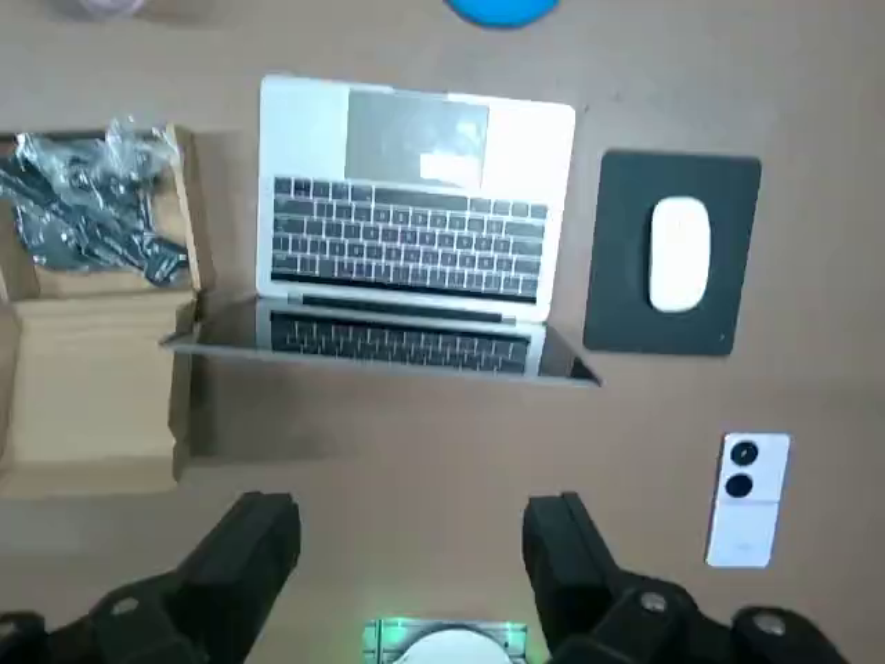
Operator: Horizontally, relative to the silver laptop, is the white mouse left or right in the picture?
Robot: right
Operator: Does the white mouse have a width larger than 10 centimetres?
Robot: no
